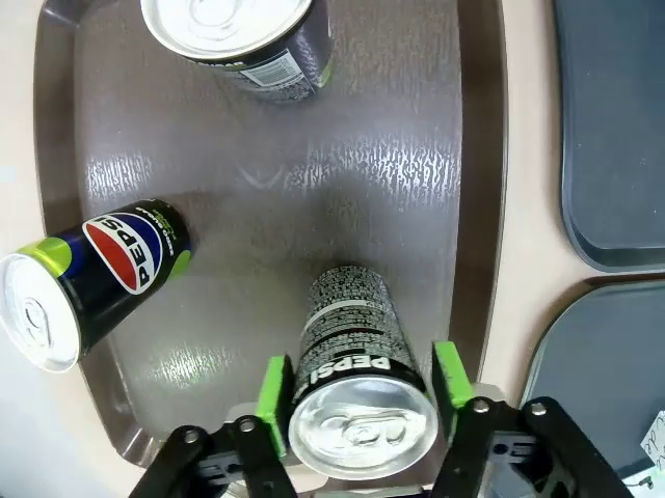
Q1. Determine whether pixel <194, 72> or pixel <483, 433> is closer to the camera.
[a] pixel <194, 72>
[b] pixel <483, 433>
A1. b

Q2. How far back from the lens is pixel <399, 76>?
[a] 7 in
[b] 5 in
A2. a

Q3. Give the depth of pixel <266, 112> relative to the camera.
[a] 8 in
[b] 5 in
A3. a

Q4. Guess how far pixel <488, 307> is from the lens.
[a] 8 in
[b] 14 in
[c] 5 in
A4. a

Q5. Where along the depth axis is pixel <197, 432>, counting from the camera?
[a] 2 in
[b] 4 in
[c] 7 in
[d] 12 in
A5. b

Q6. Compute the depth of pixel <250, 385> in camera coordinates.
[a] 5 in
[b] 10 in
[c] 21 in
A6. b

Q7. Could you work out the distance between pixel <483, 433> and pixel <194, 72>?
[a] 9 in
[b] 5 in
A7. a

